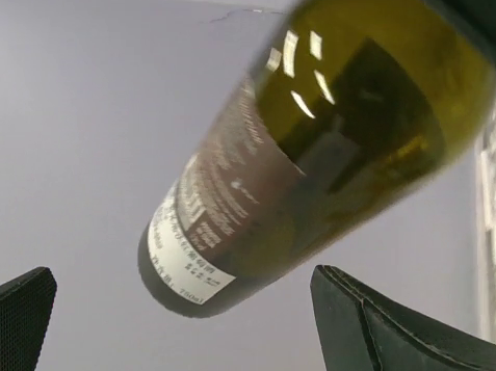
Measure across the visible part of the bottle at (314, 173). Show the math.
True size ~ 6.6 cm
Edges: (234, 93), (363, 222)
Size in pixels = sqrt((363 - 234)**2 + (222 - 93)**2) = 182 px
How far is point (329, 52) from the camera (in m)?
0.13
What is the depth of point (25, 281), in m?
0.13
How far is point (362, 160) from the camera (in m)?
0.14
